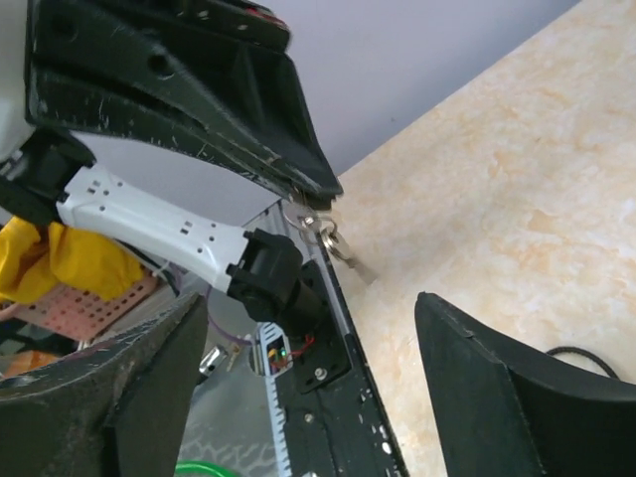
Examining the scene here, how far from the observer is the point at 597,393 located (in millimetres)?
62

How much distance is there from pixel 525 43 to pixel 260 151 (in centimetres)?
68.1

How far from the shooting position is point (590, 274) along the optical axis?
39.6 cm

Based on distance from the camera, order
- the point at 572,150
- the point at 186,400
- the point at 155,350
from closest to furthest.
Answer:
the point at 155,350
the point at 186,400
the point at 572,150

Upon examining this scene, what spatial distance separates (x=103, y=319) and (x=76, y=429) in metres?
0.896

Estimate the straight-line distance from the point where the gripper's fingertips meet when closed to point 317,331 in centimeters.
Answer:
40.6

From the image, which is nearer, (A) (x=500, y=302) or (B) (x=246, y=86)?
(B) (x=246, y=86)

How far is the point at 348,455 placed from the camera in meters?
0.424

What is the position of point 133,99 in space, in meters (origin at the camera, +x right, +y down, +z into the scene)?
(-0.071, -0.054, 0.167)

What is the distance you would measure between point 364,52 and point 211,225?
402 mm

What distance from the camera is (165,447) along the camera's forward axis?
10.8 cm

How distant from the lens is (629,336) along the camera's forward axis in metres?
0.347

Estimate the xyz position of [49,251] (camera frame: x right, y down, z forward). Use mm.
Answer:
(-461, 23, 739)

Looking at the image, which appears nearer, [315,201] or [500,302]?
[315,201]

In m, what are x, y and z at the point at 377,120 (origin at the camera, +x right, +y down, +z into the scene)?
(0.105, -0.209, 0.762)

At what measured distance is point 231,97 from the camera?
0.179 meters

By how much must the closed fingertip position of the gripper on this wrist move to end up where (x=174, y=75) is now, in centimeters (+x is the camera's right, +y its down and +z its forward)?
(-5.1, -8.1, 0.9)

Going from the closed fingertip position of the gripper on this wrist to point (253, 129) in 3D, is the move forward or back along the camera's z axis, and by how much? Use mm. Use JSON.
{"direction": "forward", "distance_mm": 19}

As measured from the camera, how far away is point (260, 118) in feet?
0.579

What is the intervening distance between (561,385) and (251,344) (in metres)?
0.568

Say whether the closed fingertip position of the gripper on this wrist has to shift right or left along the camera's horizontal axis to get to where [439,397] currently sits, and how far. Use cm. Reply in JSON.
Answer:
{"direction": "right", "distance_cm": 3.6}

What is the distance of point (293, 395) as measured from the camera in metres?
0.508

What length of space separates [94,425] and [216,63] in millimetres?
155

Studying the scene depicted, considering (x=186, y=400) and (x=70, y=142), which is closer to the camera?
(x=186, y=400)

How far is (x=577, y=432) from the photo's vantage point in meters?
0.057

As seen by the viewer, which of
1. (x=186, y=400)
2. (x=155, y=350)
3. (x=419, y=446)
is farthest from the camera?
(x=419, y=446)

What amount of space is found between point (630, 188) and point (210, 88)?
0.437m
